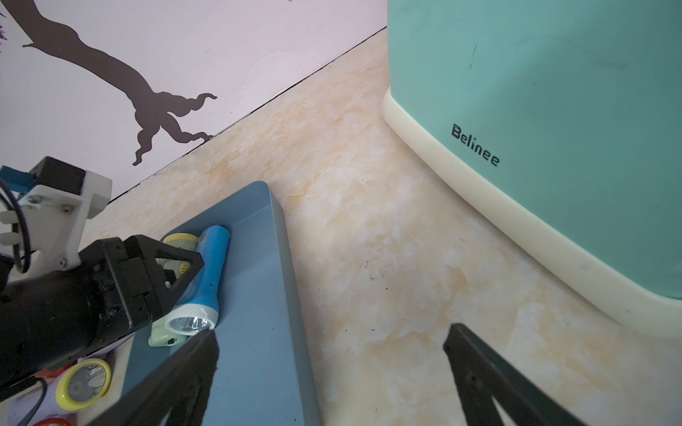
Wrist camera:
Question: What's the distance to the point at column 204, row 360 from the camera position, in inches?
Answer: about 3.5 in

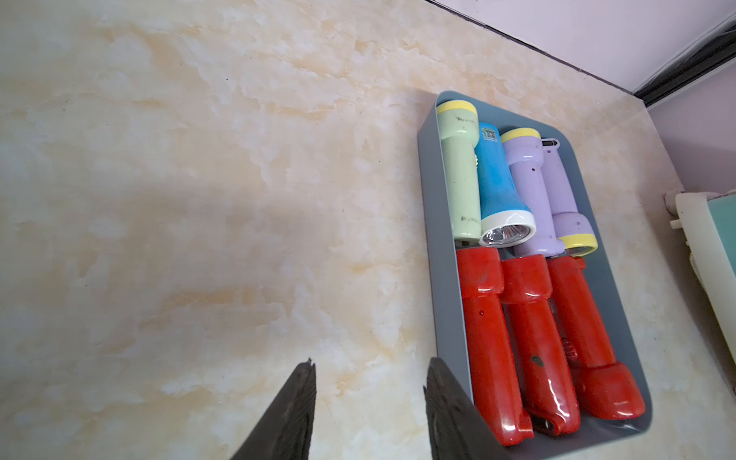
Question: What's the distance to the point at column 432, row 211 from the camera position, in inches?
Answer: about 9.2 in

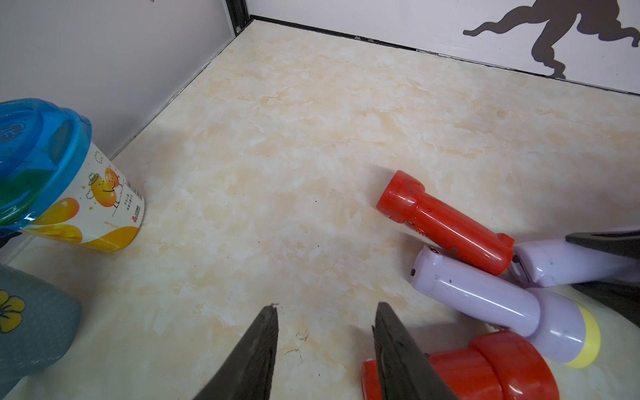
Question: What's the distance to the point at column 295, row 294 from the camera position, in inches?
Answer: about 8.0 in

